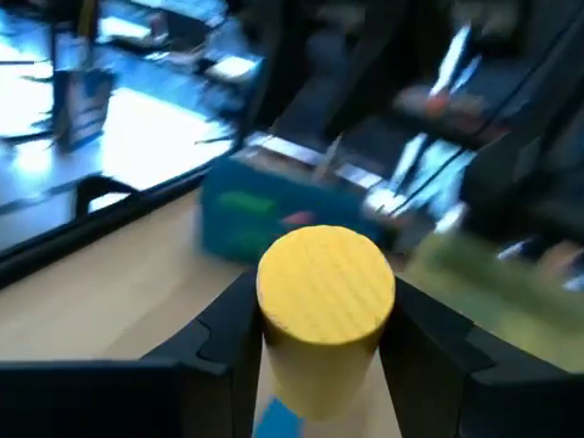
Could you estimate how far the spot at (x=27, y=184) is from the camera? (in mm)
Answer:
It's about 2000 mm away.
How far does the yellow cylinder @ (x=325, y=303) lie from the point of view of this shot? (in mm)
Answer:
Estimated at 84 mm.
I'd like to know the distance between the yellow cylinder @ (x=325, y=303) and the spot at (x=360, y=86). (in mm)
Answer:
It's about 142 mm.
distance camera the spot at (x=265, y=290)
(in mm)
Answer:
Looks like 86 mm.
